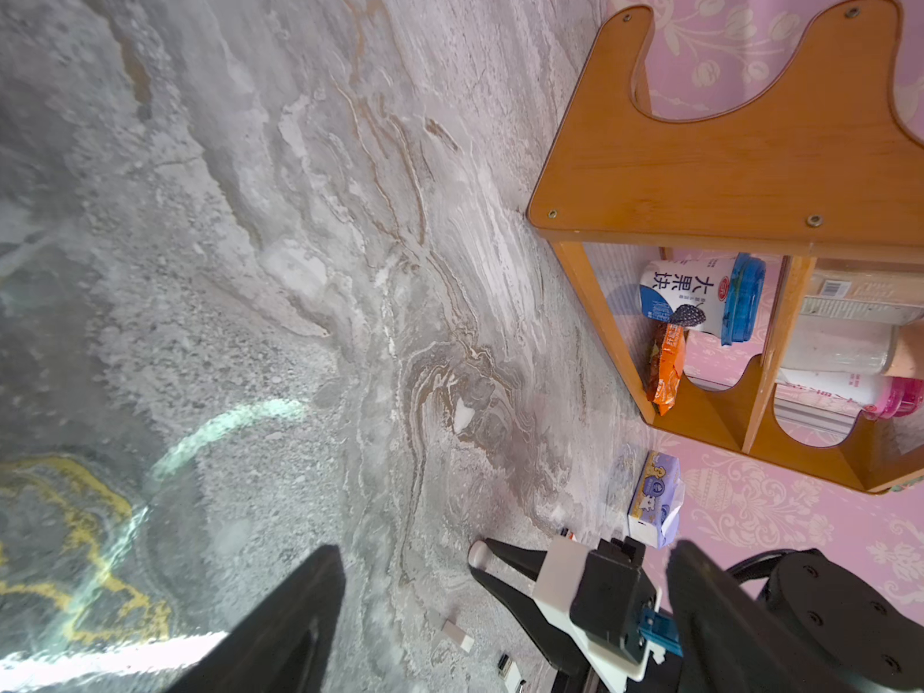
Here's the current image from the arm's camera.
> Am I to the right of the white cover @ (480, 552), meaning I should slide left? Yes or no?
Yes
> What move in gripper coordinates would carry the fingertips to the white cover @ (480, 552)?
Left by 18 mm, down by 161 mm, forward by 119 mm
